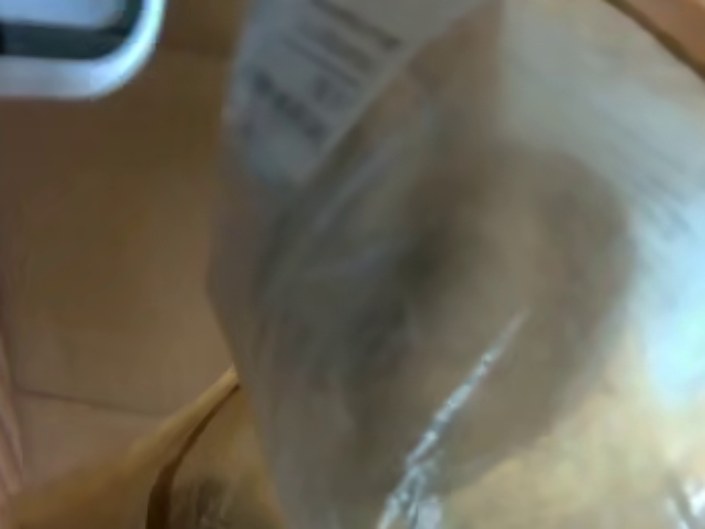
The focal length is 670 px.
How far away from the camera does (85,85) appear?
5.37 inches

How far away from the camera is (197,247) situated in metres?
0.24

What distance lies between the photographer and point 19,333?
25.5 centimetres

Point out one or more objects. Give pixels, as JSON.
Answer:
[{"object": "bag", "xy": [560, 302]}]

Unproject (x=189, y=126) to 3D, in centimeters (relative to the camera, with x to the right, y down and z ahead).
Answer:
(-5.2, -4.4, 22.1)

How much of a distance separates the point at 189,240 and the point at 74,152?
47 millimetres

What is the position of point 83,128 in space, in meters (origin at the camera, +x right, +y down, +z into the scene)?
(-0.088, -0.044, 0.227)

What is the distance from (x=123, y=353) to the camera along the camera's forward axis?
272mm

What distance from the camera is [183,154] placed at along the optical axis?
8.93 inches

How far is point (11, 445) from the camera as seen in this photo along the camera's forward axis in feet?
0.86

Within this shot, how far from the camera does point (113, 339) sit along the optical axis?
0.883ft

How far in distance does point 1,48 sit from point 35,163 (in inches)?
4.85

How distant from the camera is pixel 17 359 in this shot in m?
0.26

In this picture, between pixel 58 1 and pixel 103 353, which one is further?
pixel 103 353

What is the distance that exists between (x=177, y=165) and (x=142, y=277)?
0.05m

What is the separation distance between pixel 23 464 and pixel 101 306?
0.07 m

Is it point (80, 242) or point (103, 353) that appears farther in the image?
point (103, 353)

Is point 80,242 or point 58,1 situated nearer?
point 58,1
